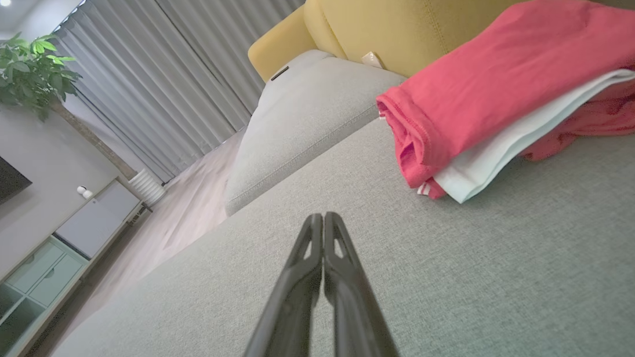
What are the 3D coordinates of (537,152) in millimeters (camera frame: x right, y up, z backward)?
(151, 18, -193)

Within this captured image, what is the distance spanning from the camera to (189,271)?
381 mm

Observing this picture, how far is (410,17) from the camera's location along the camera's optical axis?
1.850 ft

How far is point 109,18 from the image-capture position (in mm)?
3251

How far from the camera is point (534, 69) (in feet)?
0.618

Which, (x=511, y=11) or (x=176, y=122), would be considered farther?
(x=176, y=122)

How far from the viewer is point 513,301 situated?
14.5 centimetres

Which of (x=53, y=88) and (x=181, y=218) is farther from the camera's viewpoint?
(x=53, y=88)

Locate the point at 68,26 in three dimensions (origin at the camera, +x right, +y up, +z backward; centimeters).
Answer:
(-281.6, 172.8, -324.8)

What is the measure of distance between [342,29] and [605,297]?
132.2 cm

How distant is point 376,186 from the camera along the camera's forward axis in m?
0.284

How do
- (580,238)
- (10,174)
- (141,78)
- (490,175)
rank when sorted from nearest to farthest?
(580,238) → (490,175) → (10,174) → (141,78)

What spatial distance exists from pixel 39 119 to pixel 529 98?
4.026m

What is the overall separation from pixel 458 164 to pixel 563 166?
0.067 m

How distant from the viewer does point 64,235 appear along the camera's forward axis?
2.064m

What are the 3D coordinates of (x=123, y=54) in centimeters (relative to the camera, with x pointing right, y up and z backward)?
(-227.4, 145.6, -340.8)

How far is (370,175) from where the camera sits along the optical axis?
30.5 cm

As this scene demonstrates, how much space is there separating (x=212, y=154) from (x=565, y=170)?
374.1 centimetres

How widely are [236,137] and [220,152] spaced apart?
13.14 inches

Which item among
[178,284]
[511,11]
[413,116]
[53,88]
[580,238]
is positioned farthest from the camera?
[53,88]

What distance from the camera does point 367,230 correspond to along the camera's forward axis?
0.240m

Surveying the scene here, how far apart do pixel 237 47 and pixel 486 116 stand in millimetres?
3781

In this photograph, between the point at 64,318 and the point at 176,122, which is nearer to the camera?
the point at 64,318
